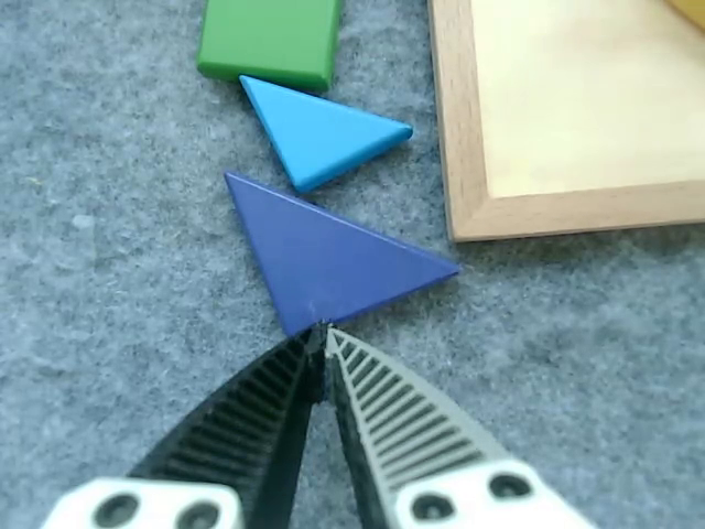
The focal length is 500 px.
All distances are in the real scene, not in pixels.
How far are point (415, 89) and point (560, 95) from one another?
3.7 cm

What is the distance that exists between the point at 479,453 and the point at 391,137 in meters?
0.079

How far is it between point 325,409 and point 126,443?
2.14 inches

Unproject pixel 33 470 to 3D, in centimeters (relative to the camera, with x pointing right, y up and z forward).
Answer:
(-8.6, -5.6, 13.5)

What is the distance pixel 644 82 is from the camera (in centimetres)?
12.9

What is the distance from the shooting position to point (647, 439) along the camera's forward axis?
12.5 centimetres

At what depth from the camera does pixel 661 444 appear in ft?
0.410

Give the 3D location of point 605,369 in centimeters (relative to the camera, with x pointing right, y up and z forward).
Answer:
(6.4, -2.7, 12.7)

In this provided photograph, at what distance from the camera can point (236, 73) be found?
13.0 cm

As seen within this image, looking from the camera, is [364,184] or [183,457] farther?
[364,184]

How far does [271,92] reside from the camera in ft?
0.423

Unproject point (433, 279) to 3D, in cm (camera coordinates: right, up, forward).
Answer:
(2.0, -0.4, 12.2)

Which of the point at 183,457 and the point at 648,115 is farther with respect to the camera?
the point at 648,115

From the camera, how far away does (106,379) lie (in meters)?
0.135

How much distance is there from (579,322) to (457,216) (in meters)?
0.042

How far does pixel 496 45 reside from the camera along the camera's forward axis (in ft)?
0.431

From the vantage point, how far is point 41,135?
0.139m

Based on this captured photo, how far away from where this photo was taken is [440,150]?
13.3 centimetres

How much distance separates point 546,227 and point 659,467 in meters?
0.067

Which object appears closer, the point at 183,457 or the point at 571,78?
the point at 183,457

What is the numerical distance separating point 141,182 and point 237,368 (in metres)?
0.057
